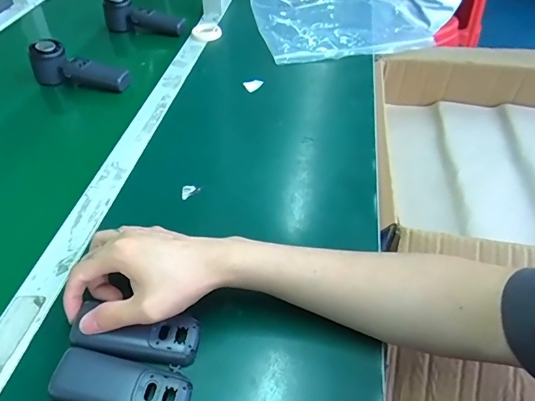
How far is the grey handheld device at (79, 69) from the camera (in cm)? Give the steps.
Endpoints: (29, 62), (129, 72)
Actual size ≈ 16.2 cm
Size in the image = √((129 - 29)² + (72 - 62)²) = 100 px
Focal length ≈ 420 px
Distance = focal length × actual size / size in the image = 420 × 16.2 / 100 = 68.0 cm
